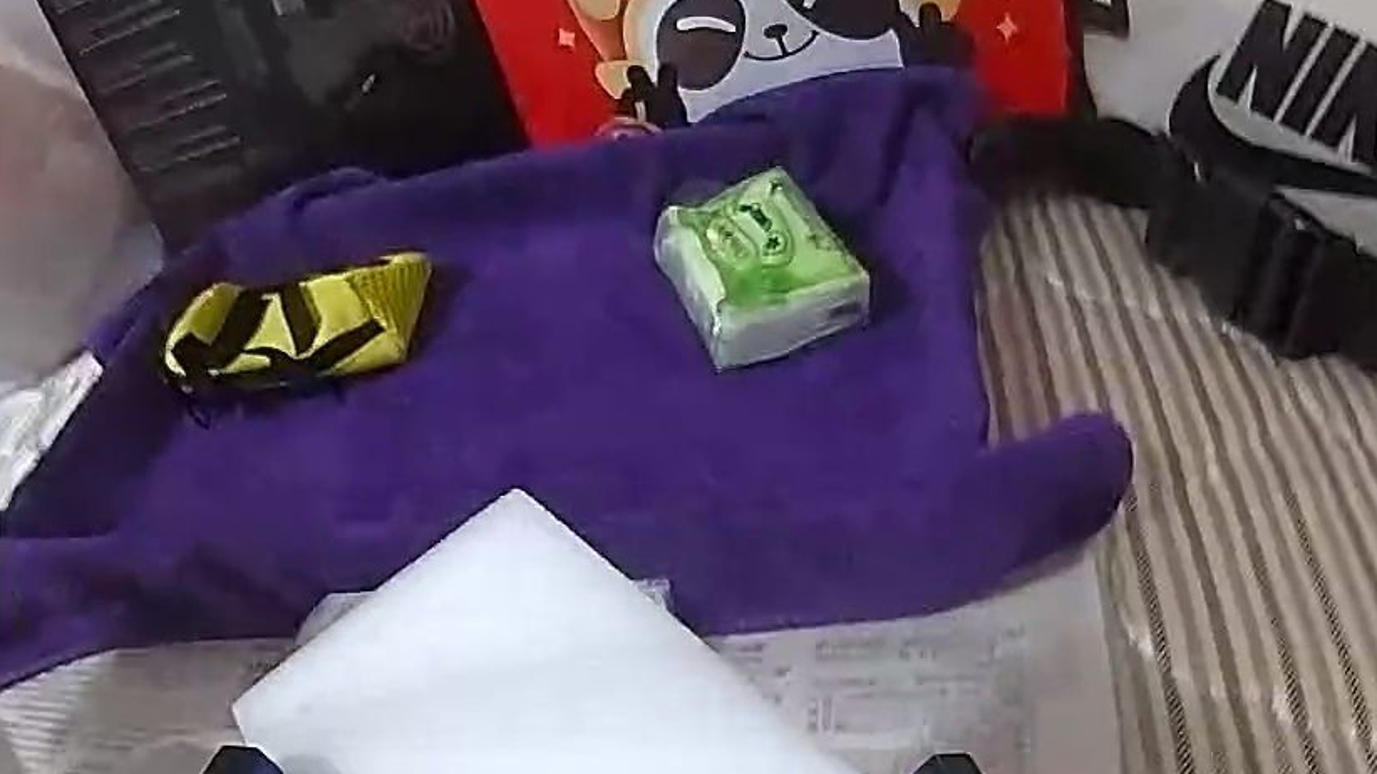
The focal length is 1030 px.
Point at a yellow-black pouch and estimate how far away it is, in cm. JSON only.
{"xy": [319, 330], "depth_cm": 38.8}
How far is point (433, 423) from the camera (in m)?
0.352
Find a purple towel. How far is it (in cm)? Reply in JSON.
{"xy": [560, 315], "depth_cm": 37.3}
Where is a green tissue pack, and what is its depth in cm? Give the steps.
Pixel: (756, 262)
Endpoints: (683, 299), (835, 233)
Size in the image = sqrt((835 - 683)^2 + (299 - 233)^2) = 166 px
True size ≈ 5.4 cm
Distance from the camera = focal length * true size / size in the image = 1030 * 5.4 / 166 = 33.5 cm
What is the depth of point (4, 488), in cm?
43.4
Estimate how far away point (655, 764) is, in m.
0.099
